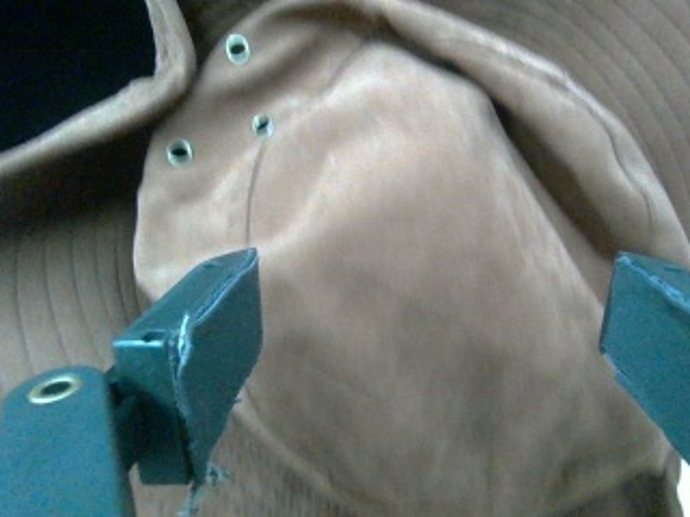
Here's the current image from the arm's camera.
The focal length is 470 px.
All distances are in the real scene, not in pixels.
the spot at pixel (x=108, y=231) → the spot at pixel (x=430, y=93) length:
5.4 in
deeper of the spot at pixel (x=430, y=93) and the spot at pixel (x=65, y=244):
the spot at pixel (x=65, y=244)
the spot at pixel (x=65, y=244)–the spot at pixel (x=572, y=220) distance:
7.6 in
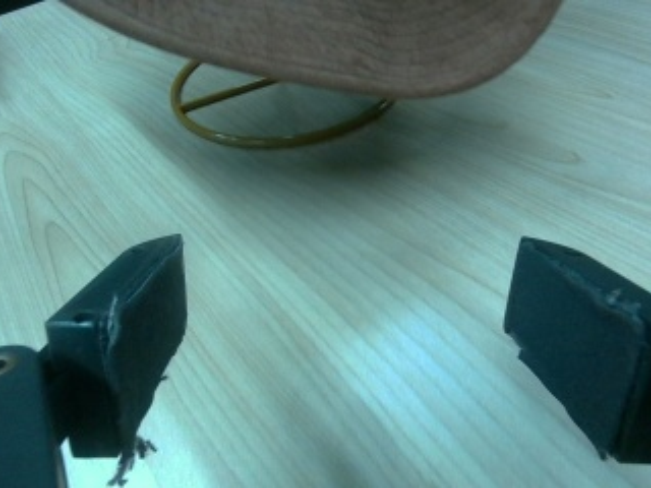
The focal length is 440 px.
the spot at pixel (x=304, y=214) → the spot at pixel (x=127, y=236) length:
3.5 in
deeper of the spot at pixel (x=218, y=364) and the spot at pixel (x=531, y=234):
the spot at pixel (x=531, y=234)
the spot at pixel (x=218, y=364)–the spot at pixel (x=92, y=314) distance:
4.2 in
